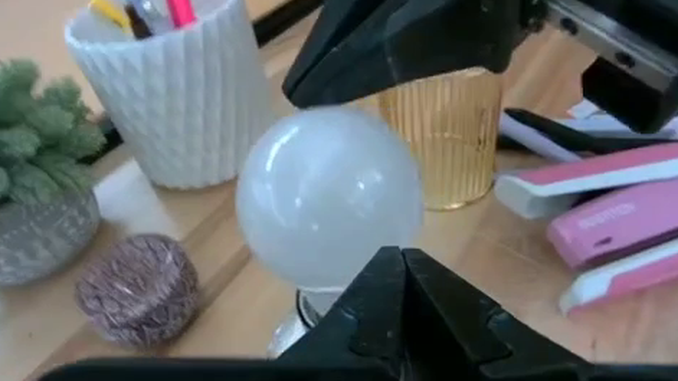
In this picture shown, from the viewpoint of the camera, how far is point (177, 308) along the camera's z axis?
0.826 feet

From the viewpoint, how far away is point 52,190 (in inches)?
10.03

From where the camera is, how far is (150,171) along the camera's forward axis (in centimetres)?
35.0

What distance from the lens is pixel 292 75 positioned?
0.16m

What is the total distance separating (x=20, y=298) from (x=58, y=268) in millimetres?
29

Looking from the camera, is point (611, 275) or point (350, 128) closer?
point (350, 128)

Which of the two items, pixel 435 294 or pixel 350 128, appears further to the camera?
pixel 350 128

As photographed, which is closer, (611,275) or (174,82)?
(611,275)

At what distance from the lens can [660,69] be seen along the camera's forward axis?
0.457 feet

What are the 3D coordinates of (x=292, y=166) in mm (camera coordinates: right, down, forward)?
(-14, -7, 138)

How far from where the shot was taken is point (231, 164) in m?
0.35

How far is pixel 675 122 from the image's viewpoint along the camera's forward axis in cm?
33.2

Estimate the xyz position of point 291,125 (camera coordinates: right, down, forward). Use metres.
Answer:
(-0.015, -0.020, 0.145)

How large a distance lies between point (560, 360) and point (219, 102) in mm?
289

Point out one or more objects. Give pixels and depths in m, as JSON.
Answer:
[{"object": "amber cup", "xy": [446, 132], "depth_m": 0.277}]

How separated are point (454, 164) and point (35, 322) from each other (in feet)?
0.91

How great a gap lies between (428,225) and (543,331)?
0.312 feet

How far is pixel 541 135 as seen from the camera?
318 mm
